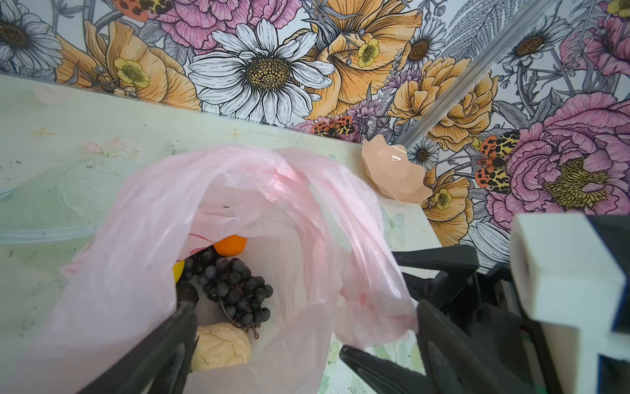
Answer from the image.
- What distance separates the table at column 102, row 136 from the camera in cm? Answer in JSON.
- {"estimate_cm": 41.6}
- Depth to the point at column 391, row 201, please. [cm] Answer in JSON.
- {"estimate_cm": 67.6}
- depth check: the point at column 347, row 19 beyond the point at column 251, row 87? Answer in JSON.
- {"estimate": false}
- For the point at column 461, row 89 and the point at column 219, row 141, how much farther from the camera is the first in cm? Answer in JSON.
- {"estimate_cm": 15.7}
- Work out how far the point at column 375, row 142 is from the camera's viewpoint. [cm] Answer in JSON.
- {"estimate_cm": 71.9}
- Give me the range from the camera to the point at column 287, row 123. [cm] Answer in JSON.
- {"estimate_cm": 67.3}
- Estimate the distance that separates the table at column 102, row 136 and the point at column 251, row 87. [cm] Answer in JSON.
- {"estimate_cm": 31.9}
